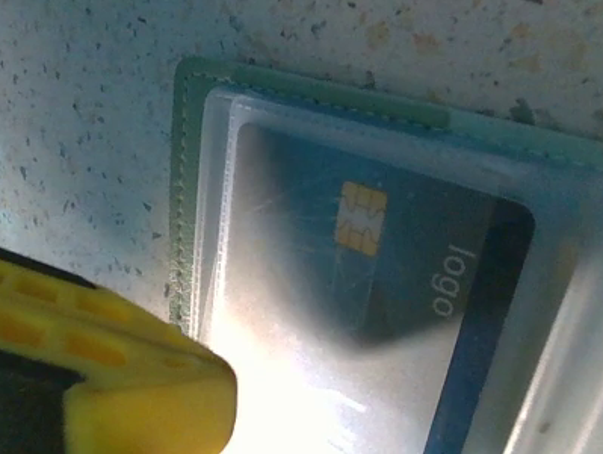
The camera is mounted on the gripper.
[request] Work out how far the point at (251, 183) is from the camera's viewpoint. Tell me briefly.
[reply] The distance from the camera to the point at (251, 183) is 0.111m.
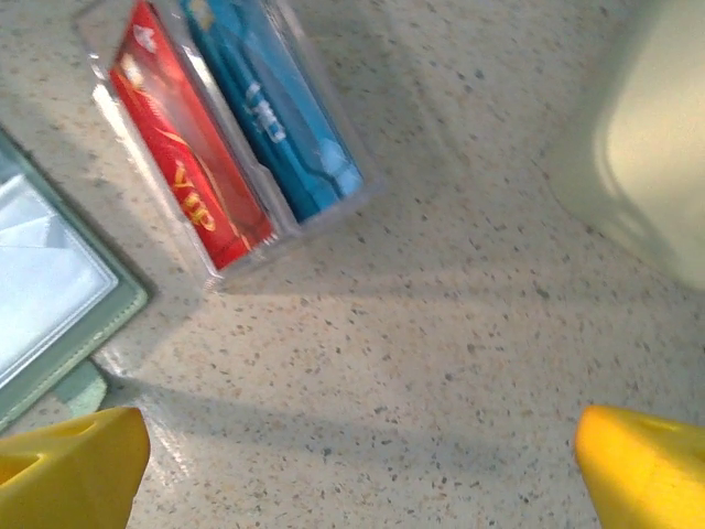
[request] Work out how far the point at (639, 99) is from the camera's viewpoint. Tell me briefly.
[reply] The distance from the camera to the point at (639, 99) is 0.152m.
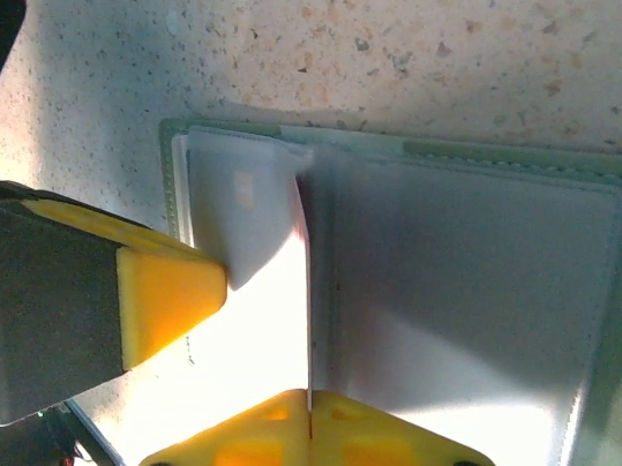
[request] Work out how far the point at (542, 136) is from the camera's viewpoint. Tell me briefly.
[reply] The distance from the camera to the point at (542, 136) is 0.088m.
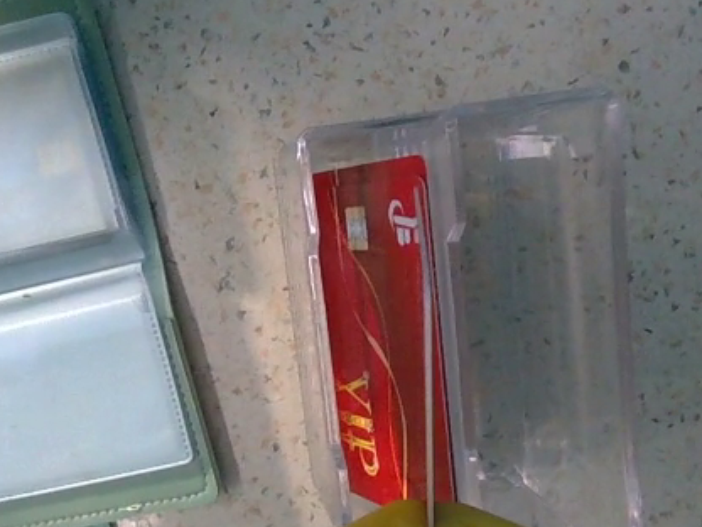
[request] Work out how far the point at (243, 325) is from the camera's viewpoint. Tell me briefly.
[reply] The distance from the camera to the point at (243, 325) is 0.204m.
